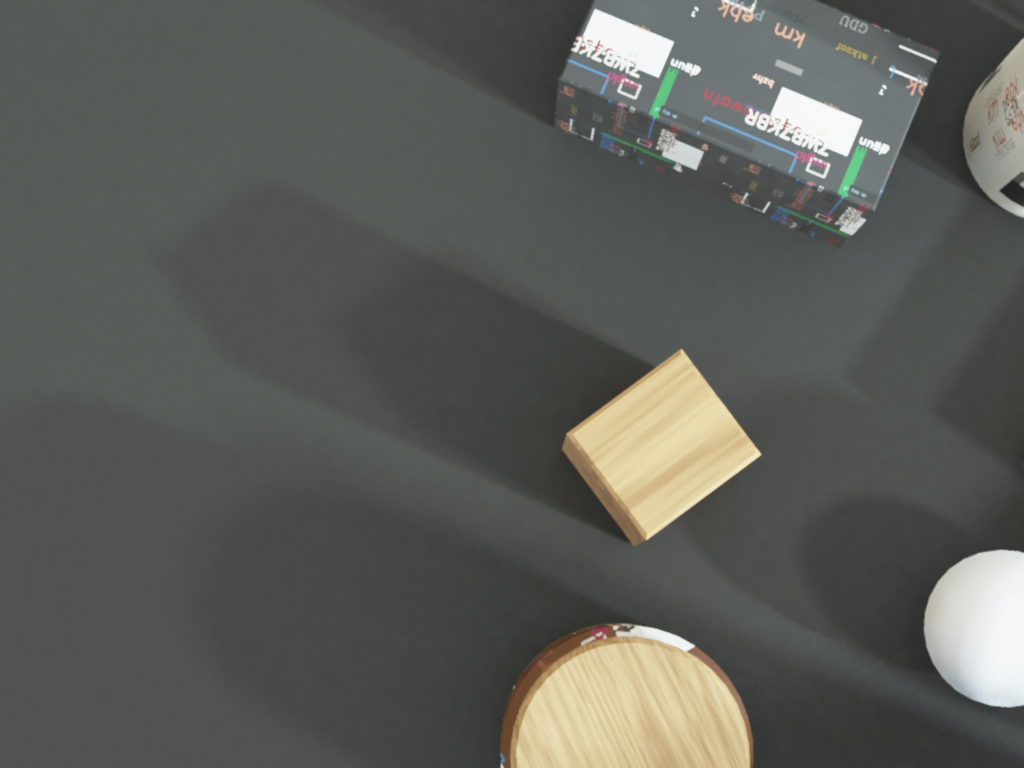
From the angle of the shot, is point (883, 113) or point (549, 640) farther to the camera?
point (549, 640)

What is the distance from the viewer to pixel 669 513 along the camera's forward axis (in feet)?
2.23

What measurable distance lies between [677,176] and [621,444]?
13.1 centimetres

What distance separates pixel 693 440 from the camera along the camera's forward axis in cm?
68.3

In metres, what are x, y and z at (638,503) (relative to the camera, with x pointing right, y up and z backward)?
(0.044, -0.041, -0.680)

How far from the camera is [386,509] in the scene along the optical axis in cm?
75.3

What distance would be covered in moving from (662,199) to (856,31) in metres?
0.11

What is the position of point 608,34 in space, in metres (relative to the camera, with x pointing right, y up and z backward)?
(0.034, 0.124, -0.697)

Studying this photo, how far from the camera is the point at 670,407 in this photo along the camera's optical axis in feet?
2.24

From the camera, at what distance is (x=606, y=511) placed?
0.75 metres

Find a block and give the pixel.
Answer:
[658,448]

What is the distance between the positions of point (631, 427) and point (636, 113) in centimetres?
11.2

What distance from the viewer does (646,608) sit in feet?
2.46

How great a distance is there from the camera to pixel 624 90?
695mm

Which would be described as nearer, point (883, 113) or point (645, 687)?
point (645, 687)

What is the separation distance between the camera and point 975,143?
29.37 inches

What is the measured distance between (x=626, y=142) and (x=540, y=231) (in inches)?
1.98

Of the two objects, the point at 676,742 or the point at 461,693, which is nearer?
the point at 676,742
